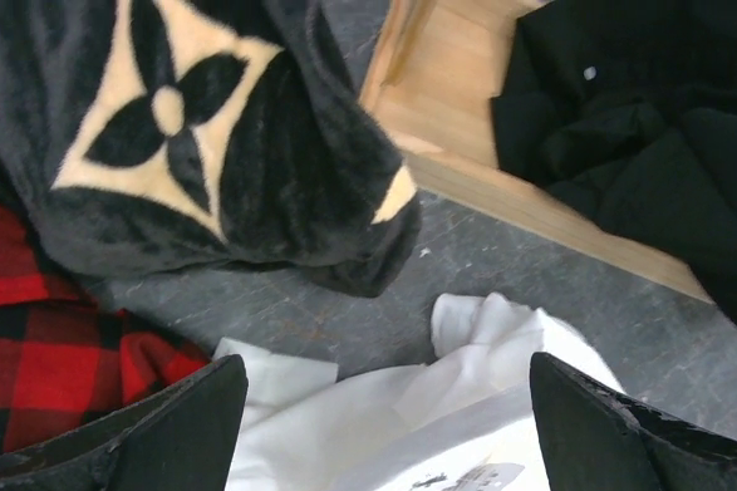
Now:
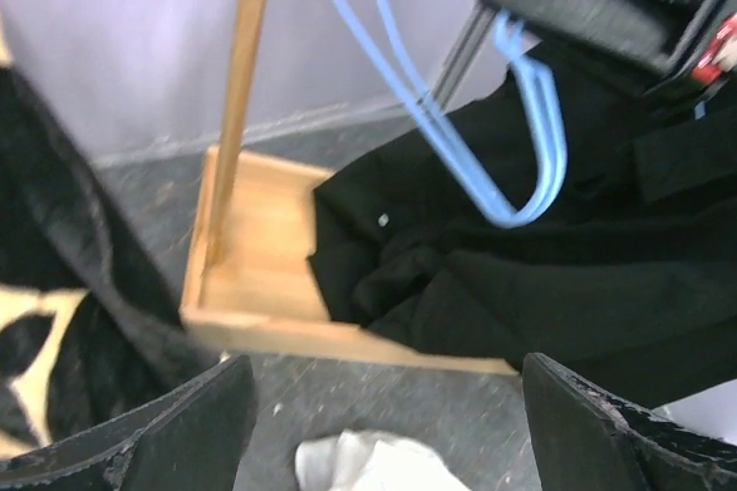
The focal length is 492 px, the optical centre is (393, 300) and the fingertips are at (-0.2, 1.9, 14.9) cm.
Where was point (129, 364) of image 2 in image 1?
[309, 144]
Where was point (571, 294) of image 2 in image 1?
out of view
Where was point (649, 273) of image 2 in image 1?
out of view
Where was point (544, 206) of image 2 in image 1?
out of view
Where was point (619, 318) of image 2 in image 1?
out of view
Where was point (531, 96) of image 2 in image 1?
out of view
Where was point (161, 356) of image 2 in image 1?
[343, 141]
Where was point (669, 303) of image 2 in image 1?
out of view
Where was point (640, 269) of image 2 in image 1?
out of view
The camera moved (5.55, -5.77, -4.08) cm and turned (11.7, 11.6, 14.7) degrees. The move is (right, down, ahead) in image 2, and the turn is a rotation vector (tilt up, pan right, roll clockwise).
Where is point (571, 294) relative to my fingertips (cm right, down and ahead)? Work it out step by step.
Same point in image 1: out of view, so can't triangulate
Estimated depth ≈ 37.1 cm
Right of the camera ≈ 13.6 cm
Down from the camera ≈ -0.5 cm
From the fingertips = (right, down, depth) - fingertips = (13.6, -0.5, 37.1) - (-0.2, 1.9, 14.9) = (13.8, -2.4, 22.2) cm
Between the fingers? no
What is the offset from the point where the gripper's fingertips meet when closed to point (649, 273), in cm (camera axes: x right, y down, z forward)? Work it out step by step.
Same point in image 1: out of view, so can't triangulate
Estimated depth ≈ 33.3 cm
Right of the camera ≈ 17.5 cm
Down from the camera ≈ -1.9 cm
From the fingertips = (right, down, depth) - fingertips = (17.5, -1.9, 33.3) - (-0.2, 1.9, 14.9) = (17.7, -3.8, 18.4) cm
Between the fingers? no
